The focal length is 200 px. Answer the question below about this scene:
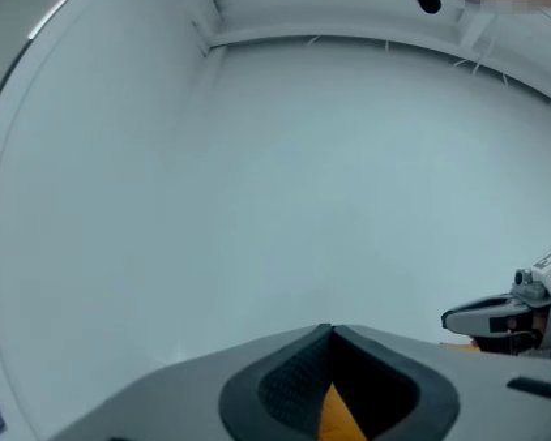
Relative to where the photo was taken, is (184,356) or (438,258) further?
(184,356)

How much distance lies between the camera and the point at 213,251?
125.7 cm

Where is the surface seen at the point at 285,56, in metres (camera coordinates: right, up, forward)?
(0.000, 1.411, 1.469)

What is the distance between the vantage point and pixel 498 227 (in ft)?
2.537

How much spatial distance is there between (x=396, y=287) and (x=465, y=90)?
1.779m

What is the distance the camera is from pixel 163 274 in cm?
132.0

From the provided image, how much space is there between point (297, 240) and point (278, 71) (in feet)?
4.522

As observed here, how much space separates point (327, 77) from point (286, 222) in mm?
1169

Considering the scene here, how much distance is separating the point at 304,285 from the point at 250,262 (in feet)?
1.146

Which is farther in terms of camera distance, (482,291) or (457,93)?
(457,93)

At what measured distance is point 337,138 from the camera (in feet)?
3.900

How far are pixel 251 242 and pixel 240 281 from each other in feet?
0.791

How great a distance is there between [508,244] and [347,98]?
5.152 feet

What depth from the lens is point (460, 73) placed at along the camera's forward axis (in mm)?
1039

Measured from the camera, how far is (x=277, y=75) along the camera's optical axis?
143.4 cm

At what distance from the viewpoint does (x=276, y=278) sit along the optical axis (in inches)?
44.01

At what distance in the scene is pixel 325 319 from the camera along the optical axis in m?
0.987

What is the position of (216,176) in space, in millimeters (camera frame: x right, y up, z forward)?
(-403, 291, 1354)

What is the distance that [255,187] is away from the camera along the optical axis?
126.5 centimetres

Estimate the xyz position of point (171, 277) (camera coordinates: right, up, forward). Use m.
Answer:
(-0.711, -0.365, 1.302)
